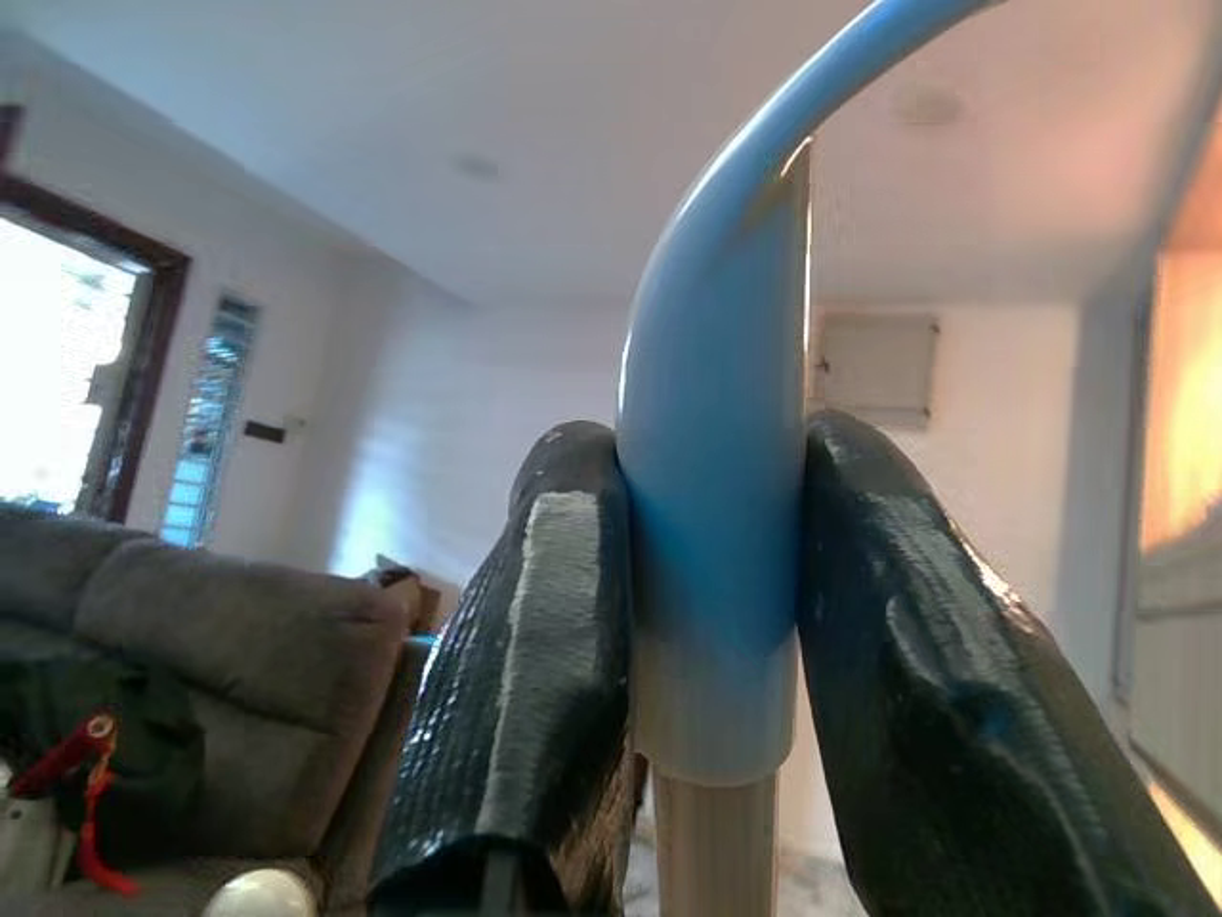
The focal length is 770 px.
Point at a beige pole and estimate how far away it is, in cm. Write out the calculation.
Pixel: (713, 841)
Edges: (657, 844), (776, 844)
Apparent size = 776 - 657 = 119 px
Real size ~ 1.6 cm
Distance from the camera = focal length * real size / apparent size = 770 * 1.6 / 119 = 10.4 cm
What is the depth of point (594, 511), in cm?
7.1
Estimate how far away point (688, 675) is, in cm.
9.1
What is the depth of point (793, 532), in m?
0.084
